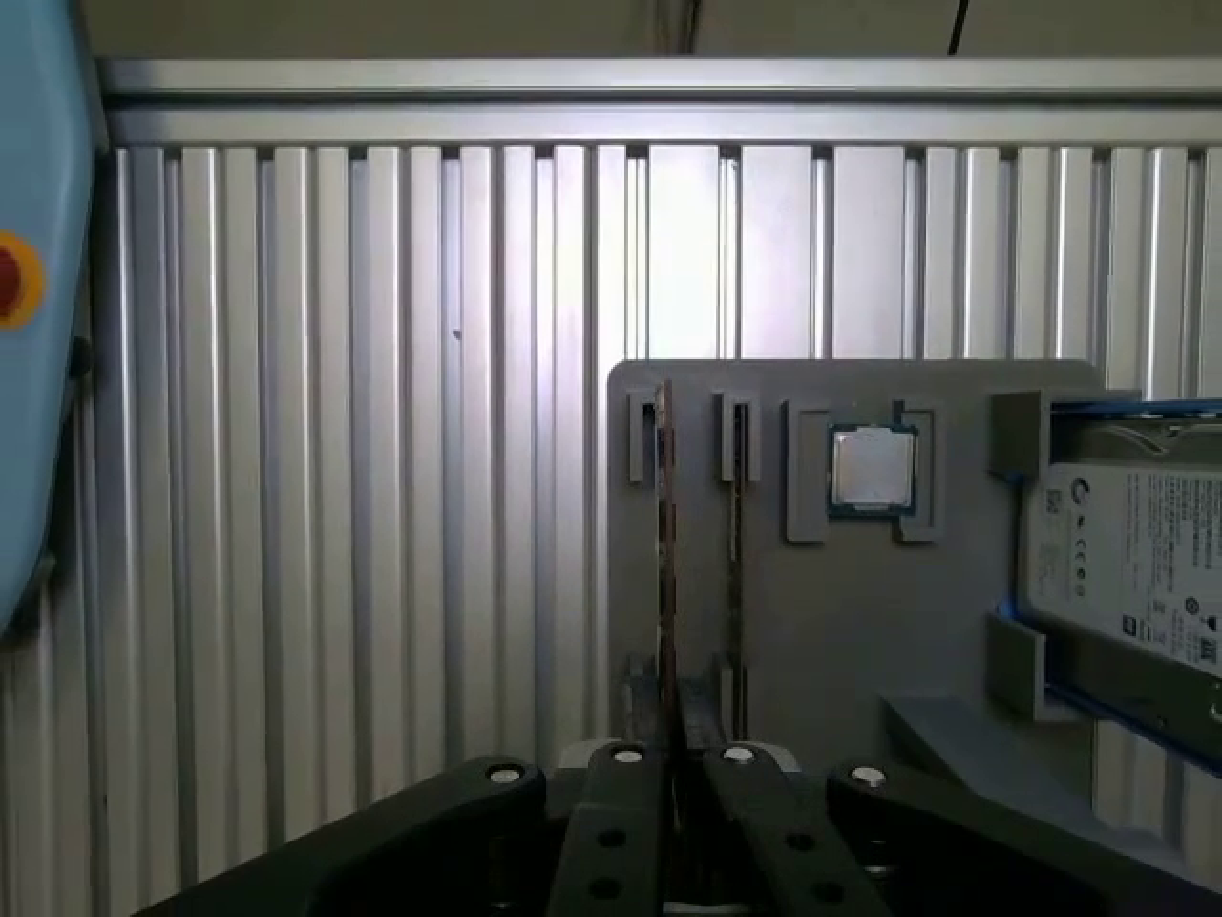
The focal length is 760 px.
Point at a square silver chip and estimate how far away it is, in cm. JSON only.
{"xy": [871, 457], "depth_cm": 30.3}
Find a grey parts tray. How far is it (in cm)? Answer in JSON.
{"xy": [863, 610], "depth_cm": 31.8}
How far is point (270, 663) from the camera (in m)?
0.329
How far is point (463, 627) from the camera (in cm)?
32.6
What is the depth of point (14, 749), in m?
0.331
